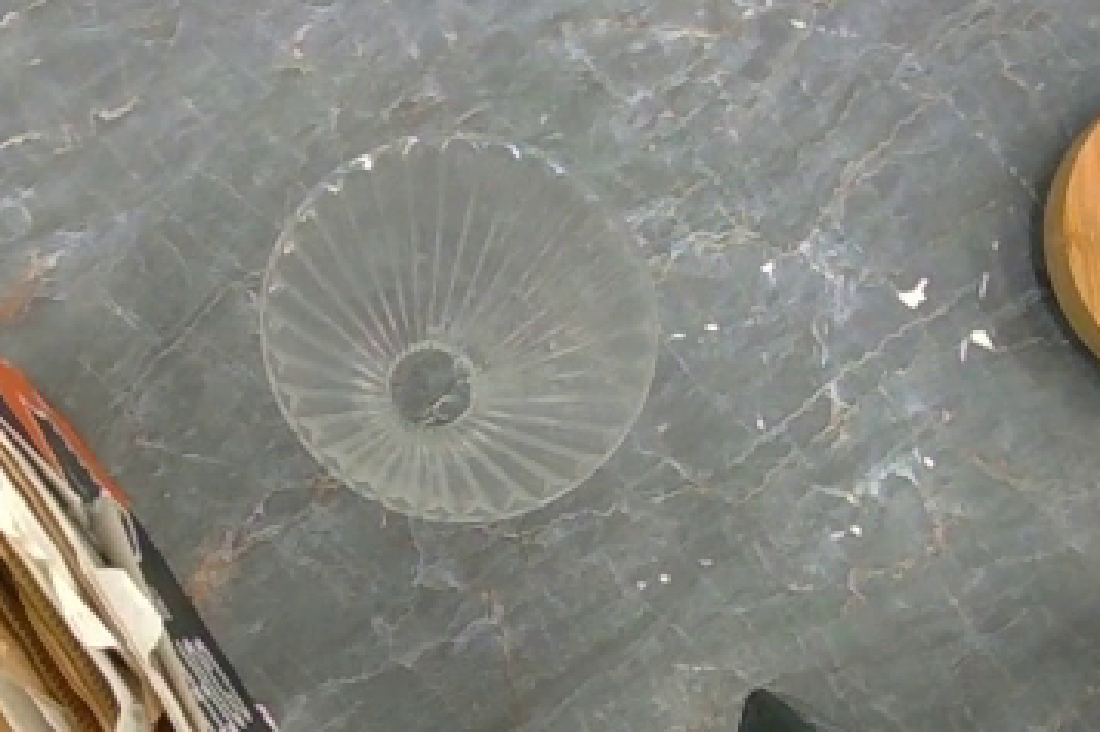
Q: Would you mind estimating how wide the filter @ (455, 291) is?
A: I'd estimate 10.1 centimetres.
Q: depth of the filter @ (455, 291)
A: Roughly 37.3 centimetres from the viewpoint.
